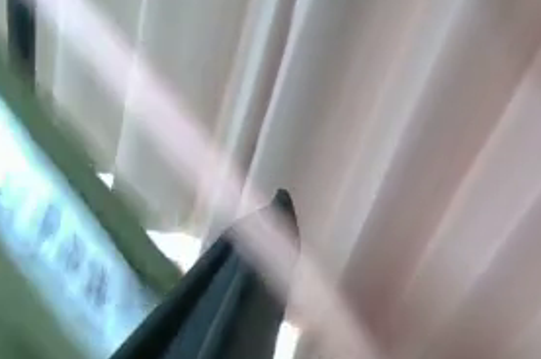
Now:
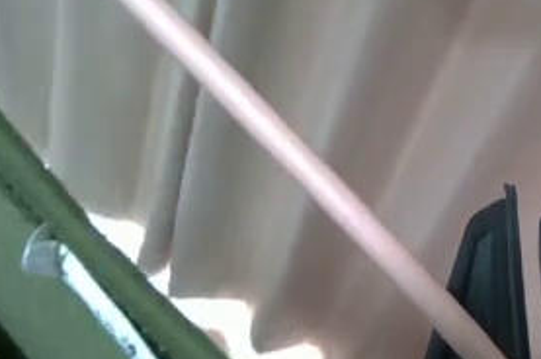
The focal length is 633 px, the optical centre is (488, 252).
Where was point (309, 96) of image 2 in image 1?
[369, 131]
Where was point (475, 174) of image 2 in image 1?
[535, 214]
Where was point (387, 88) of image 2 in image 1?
[453, 124]
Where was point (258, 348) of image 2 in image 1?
out of view
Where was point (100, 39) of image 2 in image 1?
[173, 60]
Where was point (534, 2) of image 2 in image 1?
out of view
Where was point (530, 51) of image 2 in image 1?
out of view
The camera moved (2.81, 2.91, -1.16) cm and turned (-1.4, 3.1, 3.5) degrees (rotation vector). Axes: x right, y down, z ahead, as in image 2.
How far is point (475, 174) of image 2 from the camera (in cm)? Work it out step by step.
In image 1: (535, 214)
Lens distortion: small
Corrected for the turn = (535, 214) rotated by (1.4, -3.1, -3.5) degrees = (498, 197)
Shift in x = 498 - 475 = 23 px
Pixels from centre = 498 - 488 = 10 px
Depth = (focal length × move right - pixels from centre × move ahead) / shift = (633 × 2.81 - 10 × (-1.16)) / 23 = (1778.73 - (-11.6)) / 23 = 1790.33 / 23 = 77.8 cm
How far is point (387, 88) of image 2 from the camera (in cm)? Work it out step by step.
In image 1: (453, 124)
Lens distortion: small
Corrected for the turn = (453, 124) rotated by (1.4, -3.1, -3.5) degrees = (410, 111)
Shift in x = 410 - 387 = 23 px
Pixels from centre = 410 - 488 = -78 px
Depth = (focal length × move right - pixels from centre × move ahead) / shift = (633 × 2.81 - (-78) × (-1.16)) / 23 = (1778.73 - 90.48) / 23 = 1688.25 / 23 = 73.4 cm
